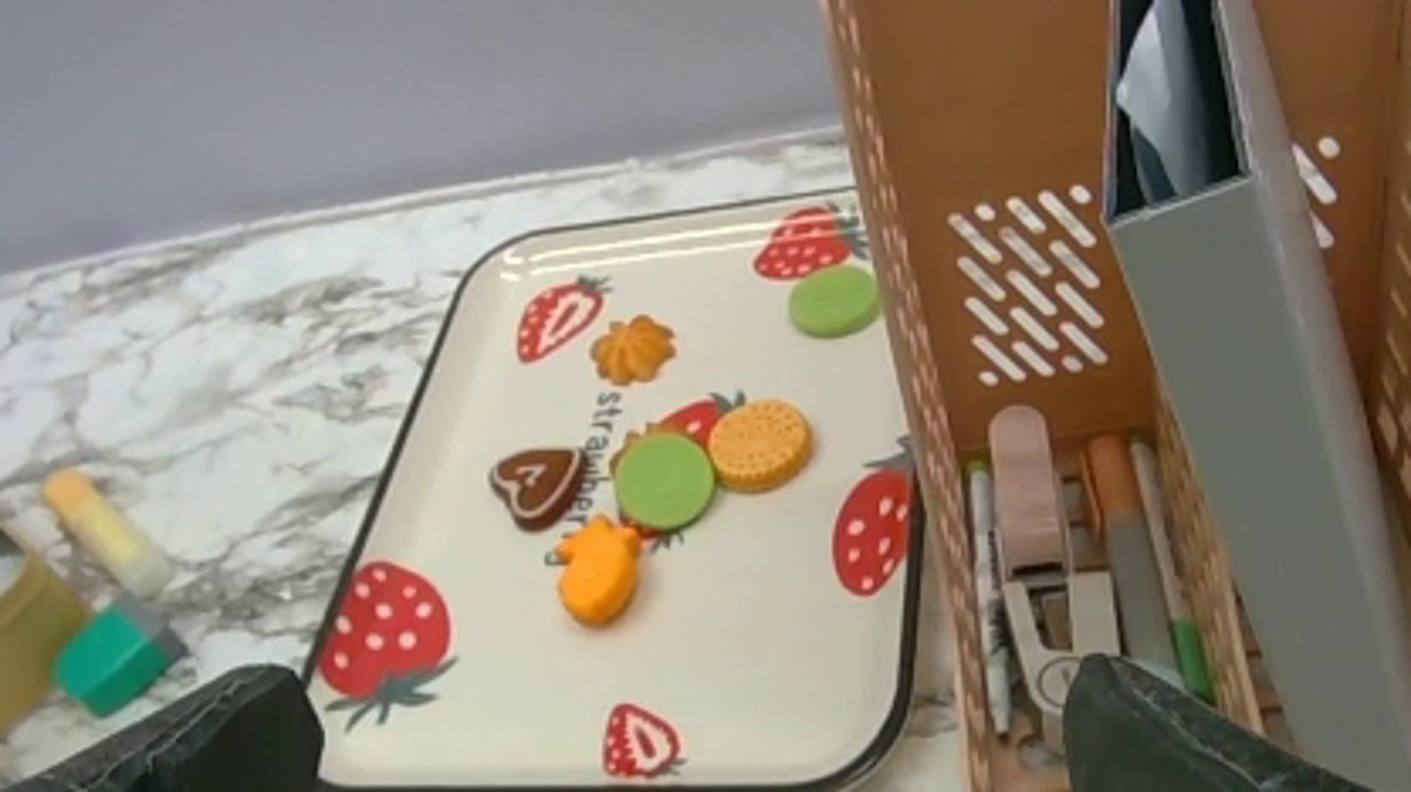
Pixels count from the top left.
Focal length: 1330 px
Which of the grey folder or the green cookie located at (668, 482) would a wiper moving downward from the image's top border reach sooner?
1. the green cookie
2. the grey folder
2
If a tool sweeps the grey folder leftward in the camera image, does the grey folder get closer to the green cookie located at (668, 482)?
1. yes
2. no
1
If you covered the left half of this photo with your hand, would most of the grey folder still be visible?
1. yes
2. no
1
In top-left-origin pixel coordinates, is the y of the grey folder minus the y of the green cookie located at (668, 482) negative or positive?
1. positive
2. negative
2
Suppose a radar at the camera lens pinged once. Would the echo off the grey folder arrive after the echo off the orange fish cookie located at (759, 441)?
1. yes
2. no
2
